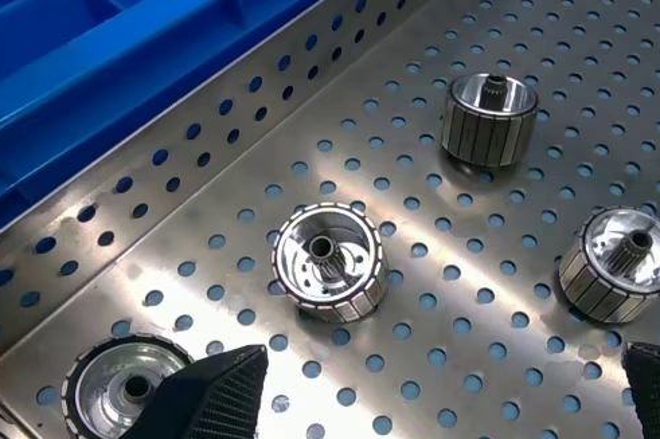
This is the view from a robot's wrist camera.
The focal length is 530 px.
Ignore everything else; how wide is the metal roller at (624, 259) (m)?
0.035
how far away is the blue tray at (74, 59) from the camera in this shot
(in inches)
6.2
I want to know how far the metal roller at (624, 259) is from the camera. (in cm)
18.7
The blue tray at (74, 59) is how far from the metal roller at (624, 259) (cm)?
18.9
